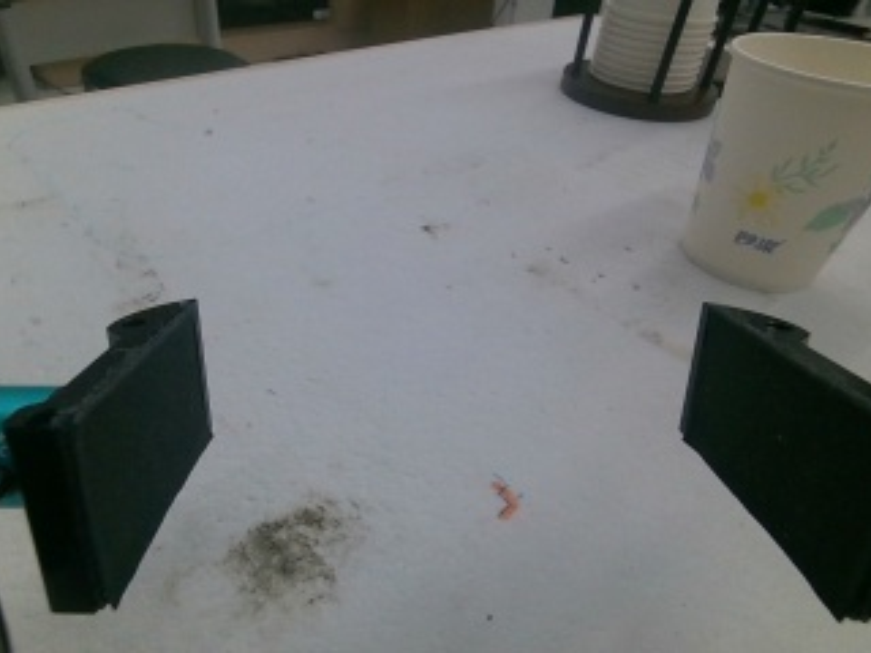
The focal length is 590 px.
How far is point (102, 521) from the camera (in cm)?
7.0
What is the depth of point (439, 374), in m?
0.188
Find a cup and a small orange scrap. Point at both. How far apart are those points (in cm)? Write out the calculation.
Cup: at (809, 156), depth ≈ 20.0 cm
Small orange scrap: at (507, 499), depth ≈ 15.3 cm
Offset in the image plane ≈ 15.3 cm
Depth offset = 20.0 − 15.3 = 4.7 cm
Distance = √(offset in the image plane² + depth offset²) = √(15.3² + 4.7²) = 16.0 cm
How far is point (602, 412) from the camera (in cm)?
17.8
